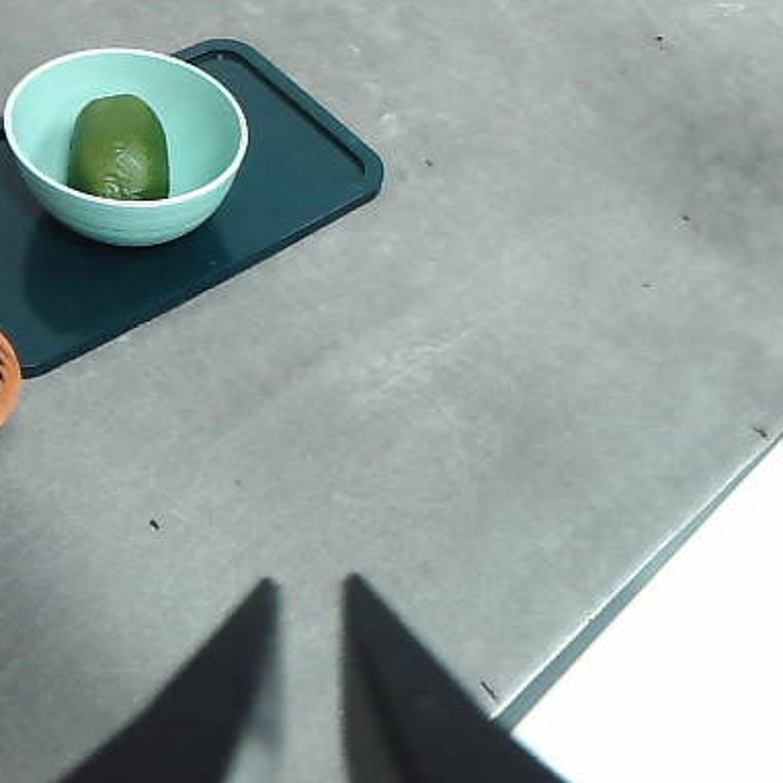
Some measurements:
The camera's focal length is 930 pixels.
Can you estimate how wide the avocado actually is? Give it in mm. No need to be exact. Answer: about 49 mm
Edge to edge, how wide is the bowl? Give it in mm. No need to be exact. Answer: about 120 mm
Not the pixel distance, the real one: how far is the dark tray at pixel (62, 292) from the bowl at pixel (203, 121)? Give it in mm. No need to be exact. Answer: about 125 mm
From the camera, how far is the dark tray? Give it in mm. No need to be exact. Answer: about 478 mm
